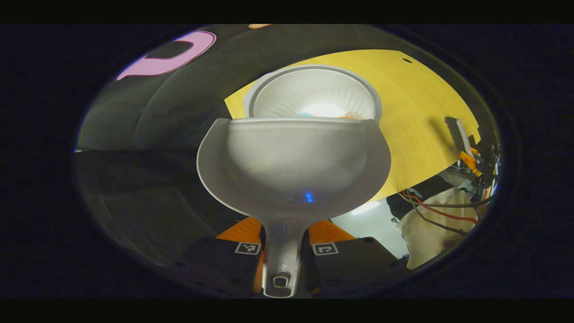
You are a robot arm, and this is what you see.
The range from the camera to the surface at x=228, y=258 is 2.2 inches.
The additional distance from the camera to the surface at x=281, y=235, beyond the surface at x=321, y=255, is 1.4 inches.
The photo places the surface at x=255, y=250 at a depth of 2.7 inches.
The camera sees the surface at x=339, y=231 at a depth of 3.7 inches.
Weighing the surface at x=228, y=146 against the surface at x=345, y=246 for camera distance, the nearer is the surface at x=345, y=246.
